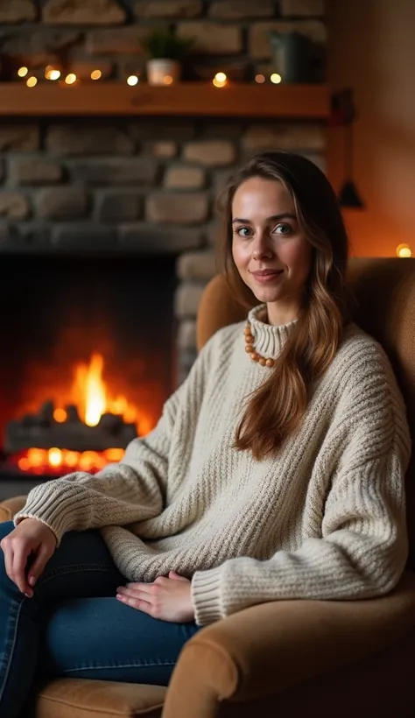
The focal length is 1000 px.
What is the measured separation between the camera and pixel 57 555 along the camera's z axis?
1.61 metres

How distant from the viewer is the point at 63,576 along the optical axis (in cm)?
160

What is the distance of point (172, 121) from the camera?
10.2 feet

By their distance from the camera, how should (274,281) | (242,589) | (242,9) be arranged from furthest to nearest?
(242,9)
(274,281)
(242,589)

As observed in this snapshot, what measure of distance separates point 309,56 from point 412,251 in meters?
0.74

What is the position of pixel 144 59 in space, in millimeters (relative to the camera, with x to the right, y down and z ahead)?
(-194, -930, 3104)

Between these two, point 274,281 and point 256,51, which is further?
point 256,51

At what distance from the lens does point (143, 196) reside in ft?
10.3

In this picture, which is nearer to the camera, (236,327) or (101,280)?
(236,327)

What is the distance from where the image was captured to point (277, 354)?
5.81 feet

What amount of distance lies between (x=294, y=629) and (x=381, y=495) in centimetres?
30

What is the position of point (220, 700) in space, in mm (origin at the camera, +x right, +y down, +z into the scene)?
(15, 407, 1193)

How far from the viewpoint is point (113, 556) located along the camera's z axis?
1.68m

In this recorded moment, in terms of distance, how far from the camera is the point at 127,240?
3.17 m

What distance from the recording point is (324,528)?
4.95 ft

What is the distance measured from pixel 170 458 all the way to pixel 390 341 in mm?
461

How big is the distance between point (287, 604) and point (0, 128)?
2.22 meters

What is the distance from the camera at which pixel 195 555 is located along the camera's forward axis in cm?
161

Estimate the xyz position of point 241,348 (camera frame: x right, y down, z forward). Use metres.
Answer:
(0.06, -0.02, 1.88)

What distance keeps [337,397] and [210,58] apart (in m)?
1.81

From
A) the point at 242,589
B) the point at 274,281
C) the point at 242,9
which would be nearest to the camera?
the point at 242,589

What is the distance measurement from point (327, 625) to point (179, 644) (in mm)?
282

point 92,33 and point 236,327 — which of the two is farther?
point 92,33
